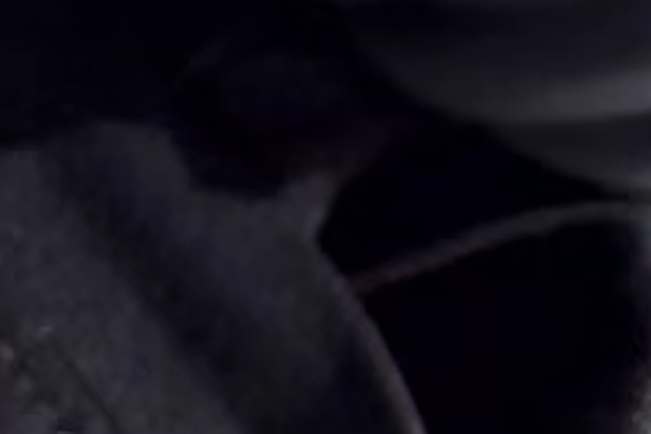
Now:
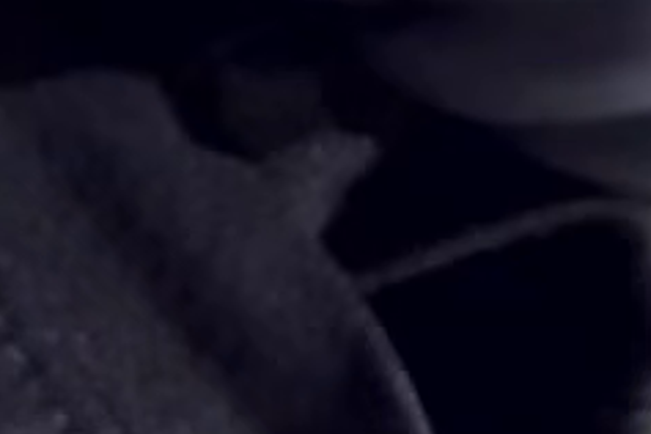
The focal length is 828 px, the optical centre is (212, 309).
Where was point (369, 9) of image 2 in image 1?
on the gripper
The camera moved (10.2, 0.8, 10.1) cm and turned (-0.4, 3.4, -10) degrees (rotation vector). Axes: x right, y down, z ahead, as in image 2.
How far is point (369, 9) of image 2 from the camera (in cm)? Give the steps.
Match in image 1: it moves with the camera, so can't triangulate
Depth ≈ 6.7 cm
